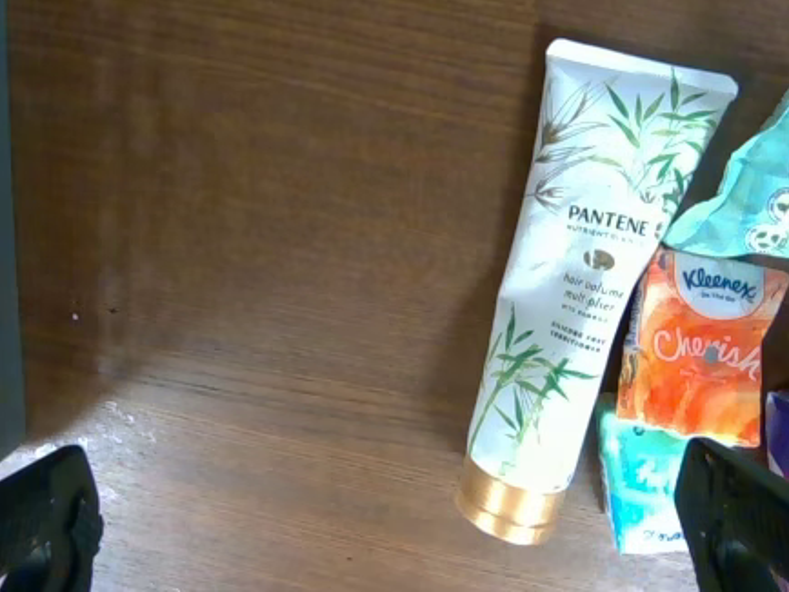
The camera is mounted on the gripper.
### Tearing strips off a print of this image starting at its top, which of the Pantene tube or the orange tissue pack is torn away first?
the Pantene tube

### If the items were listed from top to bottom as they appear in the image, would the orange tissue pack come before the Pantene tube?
no

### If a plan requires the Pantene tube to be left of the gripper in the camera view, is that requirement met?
no

